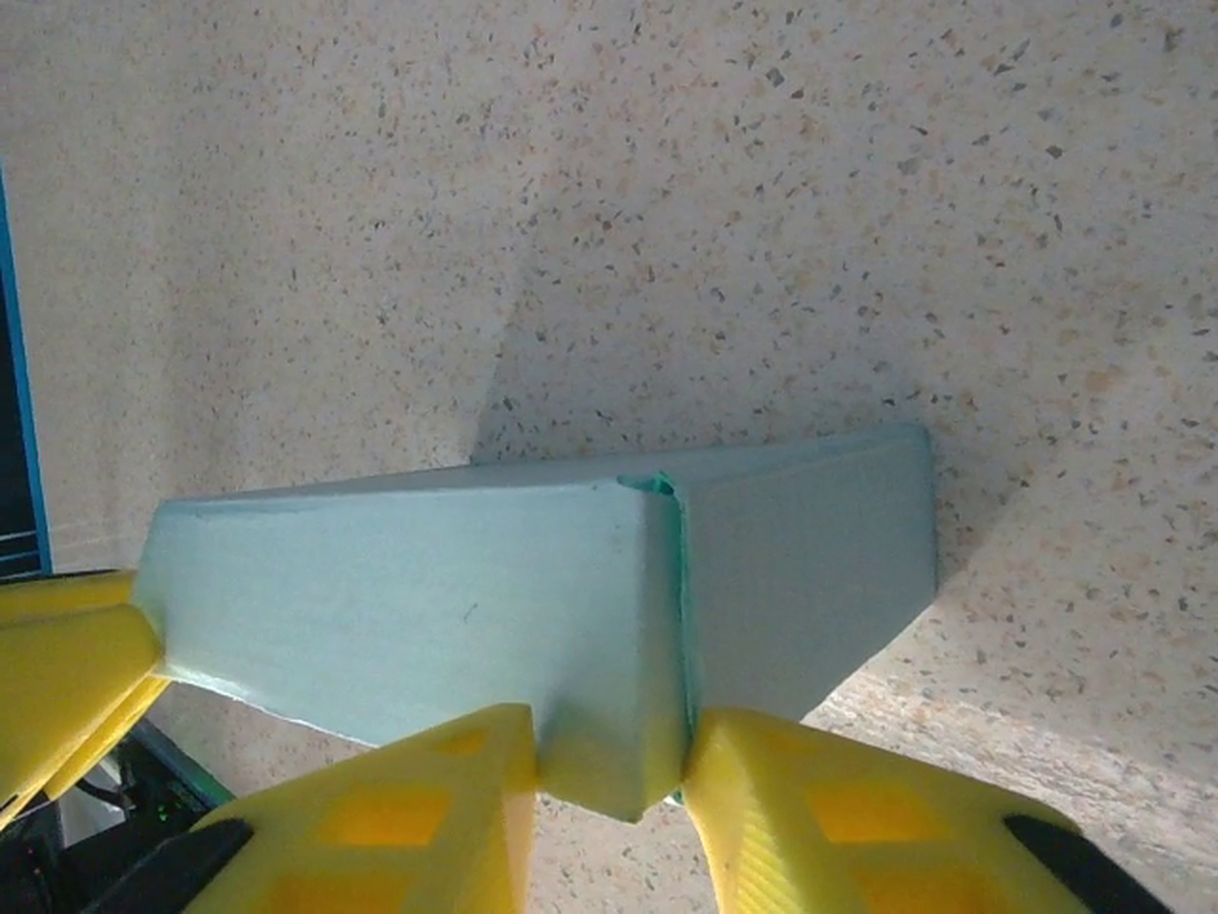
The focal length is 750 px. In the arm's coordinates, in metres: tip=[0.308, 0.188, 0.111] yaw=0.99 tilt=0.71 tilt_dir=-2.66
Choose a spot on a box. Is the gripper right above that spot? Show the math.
Box: at (419, 591)
Spot straight below the gripper: (622, 741)
Error right in the picture ~ -0.036 m
Error up in the picture ~ 0.013 m
Picture right, in the arm's axes = (cos(yaw), sin(yaw)) = (cos(0.99), sin(0.99)) = (0.549, 0.836)
Picture up, in the arm's axes = (-sin(yaw), cos(yaw)) = (-0.836, 0.549)
Move = error right * picture right + error up * picture up = -0.036 * (0.549, 0.836) + 0.013 * (-0.836, 0.549) = (-0.031, -0.023) m
Target = tip + move = (0.308, 0.188) + (-0.031, -0.023) = (0.277, 0.165) m
Length of the move = sqrt((-0.031)**2 + (-0.023)**2) = 0.039 m
Lined up (within 0.02 m)? 0.039 >= 0.02, so no
